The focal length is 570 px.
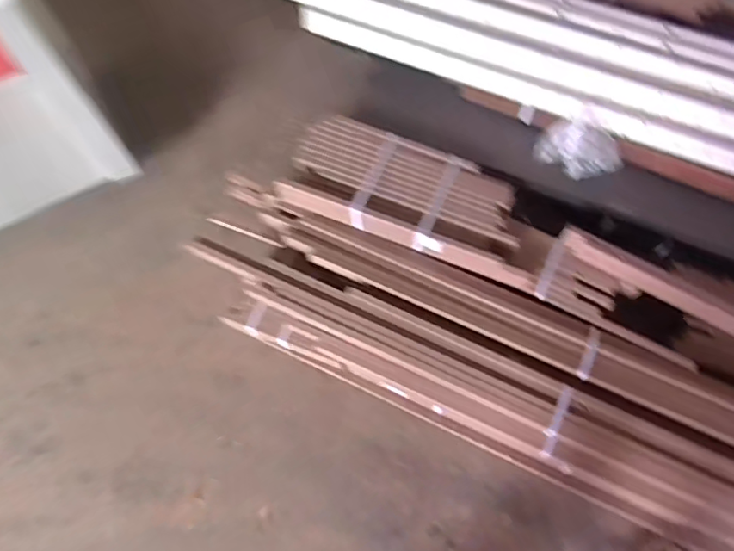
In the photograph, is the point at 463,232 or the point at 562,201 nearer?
the point at 463,232

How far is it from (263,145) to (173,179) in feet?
1.087

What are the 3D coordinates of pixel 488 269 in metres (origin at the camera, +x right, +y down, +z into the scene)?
(0.299, -0.014, 1.359)

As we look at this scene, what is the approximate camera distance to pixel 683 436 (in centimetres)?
121.7

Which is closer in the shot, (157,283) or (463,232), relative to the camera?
(463,232)

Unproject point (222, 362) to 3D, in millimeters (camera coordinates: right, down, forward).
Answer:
(-384, 235, 1618)

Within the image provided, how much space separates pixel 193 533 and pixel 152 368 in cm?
44.2

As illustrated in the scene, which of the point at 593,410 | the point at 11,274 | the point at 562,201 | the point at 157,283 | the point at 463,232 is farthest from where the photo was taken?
the point at 11,274

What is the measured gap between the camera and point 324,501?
1.466 m

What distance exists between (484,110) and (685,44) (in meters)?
0.529

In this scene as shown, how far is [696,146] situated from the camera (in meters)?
1.364

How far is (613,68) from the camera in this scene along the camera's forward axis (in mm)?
1432

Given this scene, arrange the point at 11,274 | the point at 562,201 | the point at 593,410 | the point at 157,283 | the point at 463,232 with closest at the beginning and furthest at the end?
the point at 593,410, the point at 463,232, the point at 562,201, the point at 157,283, the point at 11,274

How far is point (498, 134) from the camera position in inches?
62.35

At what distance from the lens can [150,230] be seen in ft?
5.969

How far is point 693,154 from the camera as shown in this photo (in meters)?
1.376

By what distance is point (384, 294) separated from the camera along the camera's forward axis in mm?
1377

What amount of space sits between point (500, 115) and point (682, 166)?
495mm

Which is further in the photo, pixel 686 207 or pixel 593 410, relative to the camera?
pixel 686 207

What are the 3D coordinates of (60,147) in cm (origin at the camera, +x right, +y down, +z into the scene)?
(-82.2, -35.0, 165.1)

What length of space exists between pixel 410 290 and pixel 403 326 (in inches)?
3.61

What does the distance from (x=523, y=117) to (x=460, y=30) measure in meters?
0.285

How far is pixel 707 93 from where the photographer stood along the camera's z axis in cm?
137.4
